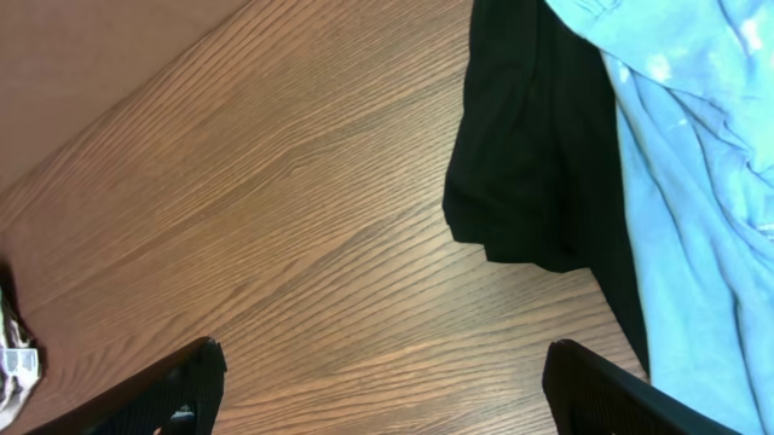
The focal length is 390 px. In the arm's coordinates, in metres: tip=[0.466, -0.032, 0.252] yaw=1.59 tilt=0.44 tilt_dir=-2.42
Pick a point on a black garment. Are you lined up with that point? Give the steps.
Black garment: pixel (533, 197)
Spot straight below the gripper: (471, 232)
Error right in the picture ≈ 0.048 m
Error up in the picture ≈ 0.030 m
Picture right, in the arm's axes = (cos(yaw), sin(yaw)) = (cos(1.59), sin(1.59)) = (-0.019, 1.000)
Picture up, in the arm's axes = (-sin(yaw), cos(yaw)) = (-1.000, -0.019)
Move = error right * picture right + error up * picture up = 0.048 * (-0.019, 1.000) + 0.030 * (-1.000, -0.019) = (-0.031, 0.047) m
Target = tip + move = (0.466, -0.032) + (-0.031, 0.047) = (0.435, 0.015) m
Length of the move = sqrt((-0.031)^2 + 0.047^2) = 0.056 m
Lined up (within 0.02 m)? 0.056 >= 0.02, so no
